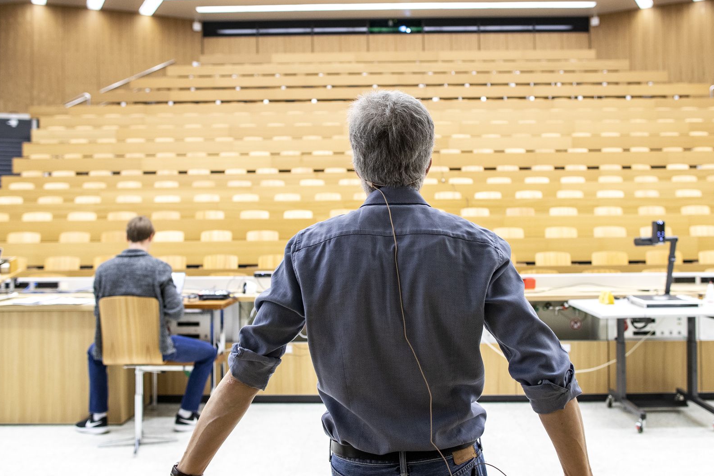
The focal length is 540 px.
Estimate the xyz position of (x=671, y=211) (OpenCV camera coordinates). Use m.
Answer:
(2.96, -0.25, 4.89)

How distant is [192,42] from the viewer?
33.2 ft

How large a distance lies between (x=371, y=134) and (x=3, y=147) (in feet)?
28.8

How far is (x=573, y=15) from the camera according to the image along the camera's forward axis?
9766 millimetres

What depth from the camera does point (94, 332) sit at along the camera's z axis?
2.84 metres

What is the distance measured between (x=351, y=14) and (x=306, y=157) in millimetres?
4801

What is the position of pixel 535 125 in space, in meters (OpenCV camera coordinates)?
(2.27, -1.43, 6.67)

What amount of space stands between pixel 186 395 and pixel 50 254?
2.49 meters

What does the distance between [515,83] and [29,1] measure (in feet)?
26.2

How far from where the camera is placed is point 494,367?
301 cm

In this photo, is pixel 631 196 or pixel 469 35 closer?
pixel 631 196

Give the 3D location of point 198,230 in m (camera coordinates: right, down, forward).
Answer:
(-1.38, -0.07, 4.81)

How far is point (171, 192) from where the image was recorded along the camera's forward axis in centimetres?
558

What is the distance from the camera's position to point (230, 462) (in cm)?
231

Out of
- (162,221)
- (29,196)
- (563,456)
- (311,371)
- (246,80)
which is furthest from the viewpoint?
(246,80)

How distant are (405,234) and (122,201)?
5.30 meters

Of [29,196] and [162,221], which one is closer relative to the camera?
[162,221]

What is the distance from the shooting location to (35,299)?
10.1ft

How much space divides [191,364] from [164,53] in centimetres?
867

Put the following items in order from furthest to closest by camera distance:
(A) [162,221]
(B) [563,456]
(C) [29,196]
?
(C) [29,196], (A) [162,221], (B) [563,456]

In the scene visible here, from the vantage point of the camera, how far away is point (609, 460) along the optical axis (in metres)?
2.21

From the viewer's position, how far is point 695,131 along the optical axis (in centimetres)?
648

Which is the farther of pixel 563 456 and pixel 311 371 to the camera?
pixel 311 371
